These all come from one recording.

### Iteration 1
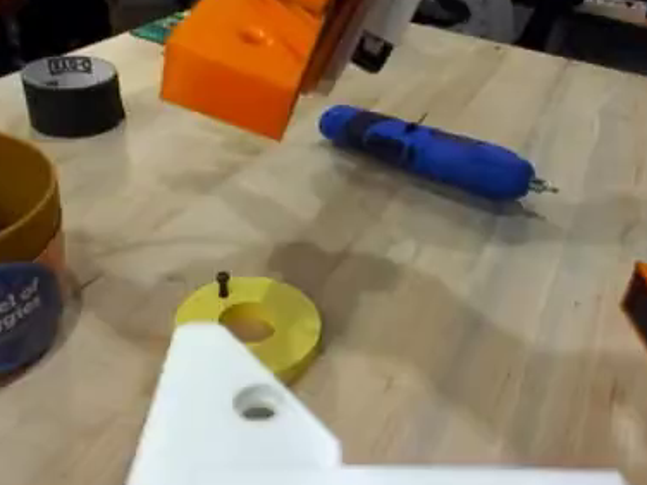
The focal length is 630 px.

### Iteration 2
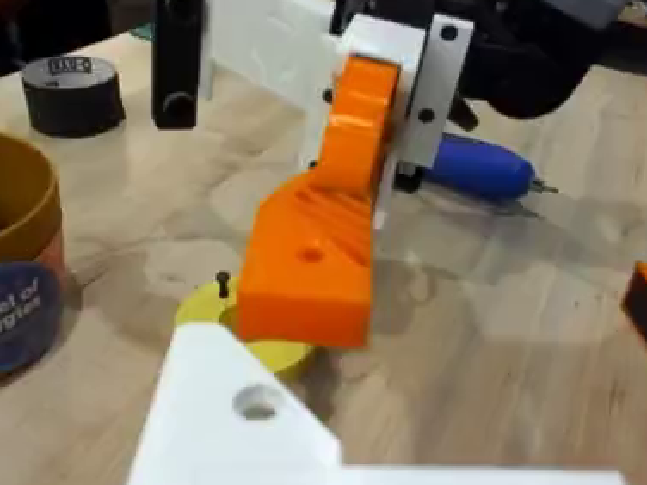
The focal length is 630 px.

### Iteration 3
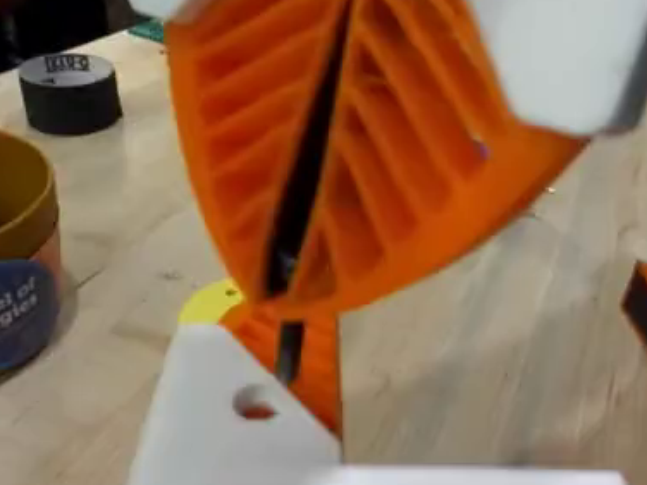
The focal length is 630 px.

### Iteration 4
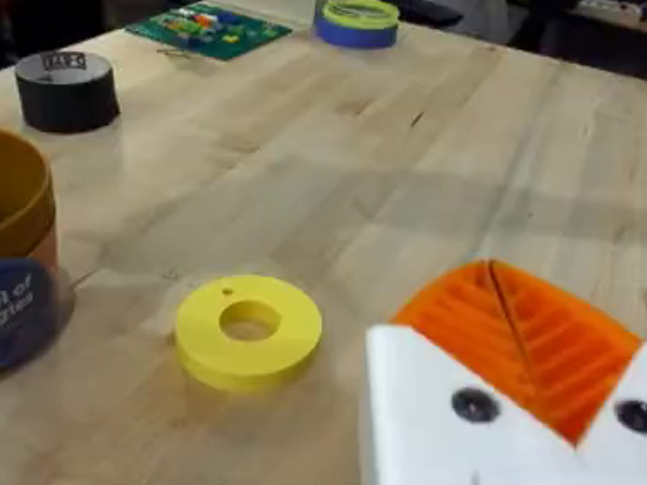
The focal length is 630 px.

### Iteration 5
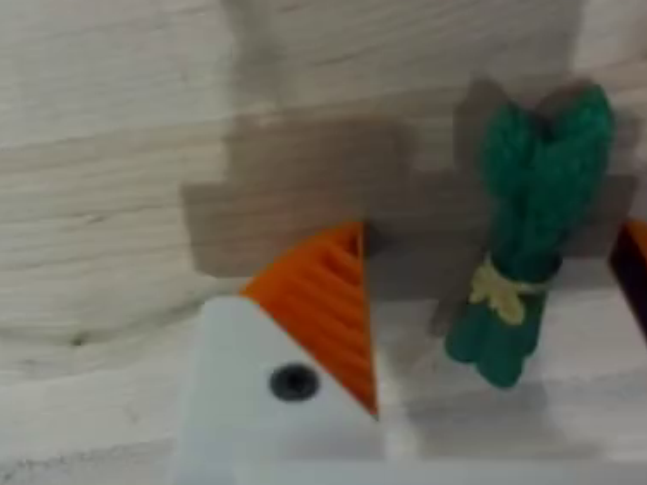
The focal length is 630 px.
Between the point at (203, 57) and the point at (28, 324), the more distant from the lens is the point at (28, 324).
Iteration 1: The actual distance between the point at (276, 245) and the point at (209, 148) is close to 17 centimetres.
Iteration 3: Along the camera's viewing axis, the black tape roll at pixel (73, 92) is 58 centimetres out.
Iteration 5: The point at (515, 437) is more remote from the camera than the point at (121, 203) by 7 centimetres.
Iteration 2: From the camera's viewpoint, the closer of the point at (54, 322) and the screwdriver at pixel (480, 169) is the point at (54, 322).
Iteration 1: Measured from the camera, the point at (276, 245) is 48 centimetres away.
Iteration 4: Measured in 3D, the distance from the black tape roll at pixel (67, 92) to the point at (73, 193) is 12 centimetres.
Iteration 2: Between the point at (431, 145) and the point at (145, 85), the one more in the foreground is the point at (431, 145).
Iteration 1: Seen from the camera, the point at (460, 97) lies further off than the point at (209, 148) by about 15 centimetres.
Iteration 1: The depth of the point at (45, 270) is 34 centimetres.
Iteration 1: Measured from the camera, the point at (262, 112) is 19 centimetres away.
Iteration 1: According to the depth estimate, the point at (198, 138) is 62 centimetres from the camera.
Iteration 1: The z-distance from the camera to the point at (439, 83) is 79 centimetres.
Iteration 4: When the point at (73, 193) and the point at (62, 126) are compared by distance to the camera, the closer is the point at (73, 193).
